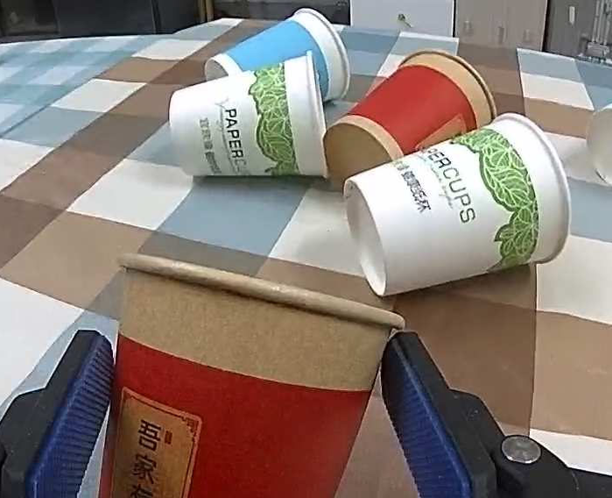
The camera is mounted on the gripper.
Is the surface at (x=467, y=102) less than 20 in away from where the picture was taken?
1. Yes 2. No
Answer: 1.
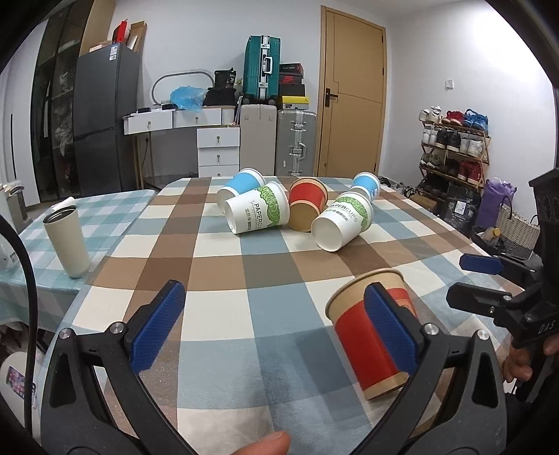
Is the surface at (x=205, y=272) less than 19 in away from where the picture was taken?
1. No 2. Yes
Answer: 2.
